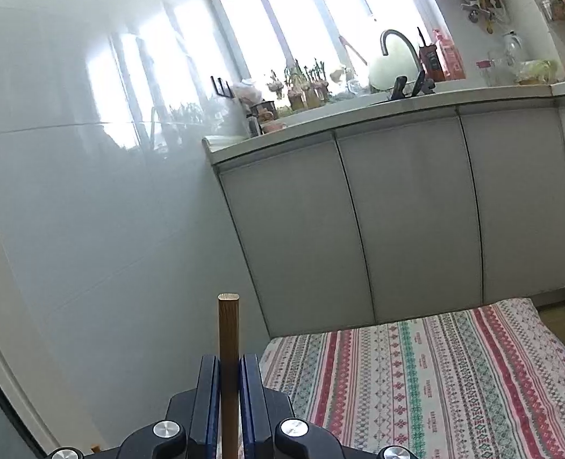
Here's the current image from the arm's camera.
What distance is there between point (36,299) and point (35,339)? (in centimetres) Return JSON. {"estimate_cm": 16.4}
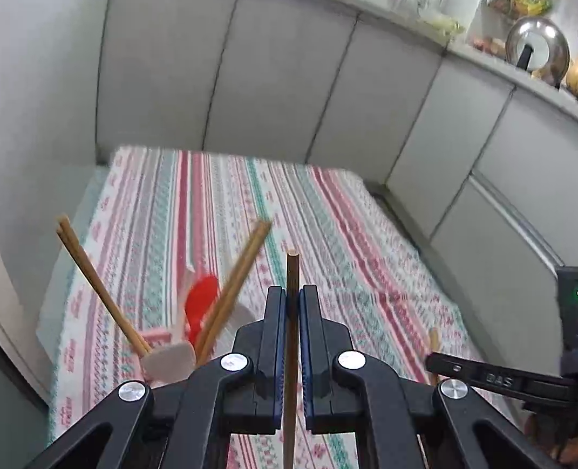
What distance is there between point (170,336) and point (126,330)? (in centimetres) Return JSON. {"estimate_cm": 4.8}
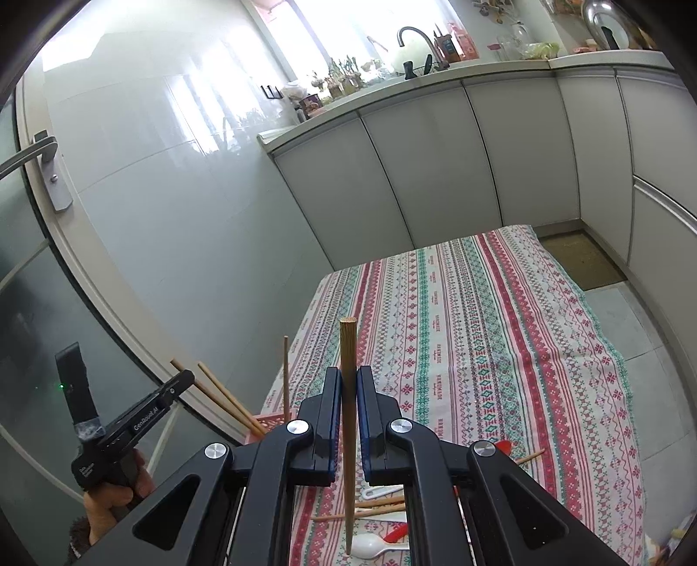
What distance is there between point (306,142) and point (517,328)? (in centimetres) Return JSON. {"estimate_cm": 96.9}
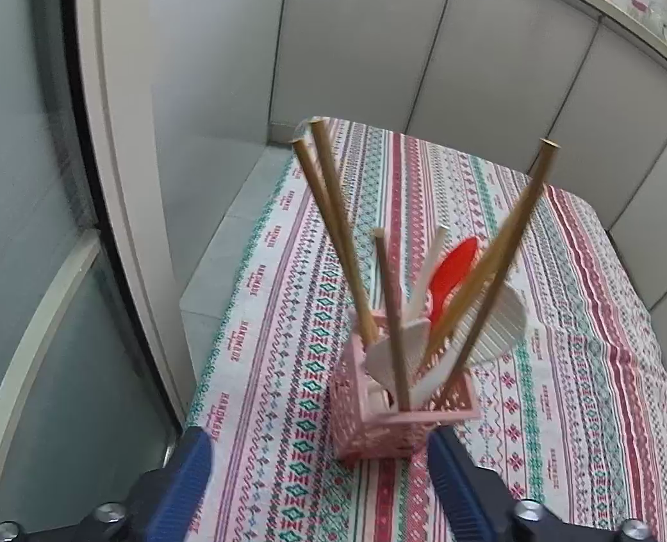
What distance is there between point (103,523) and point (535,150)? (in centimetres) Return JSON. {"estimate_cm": 127.0}
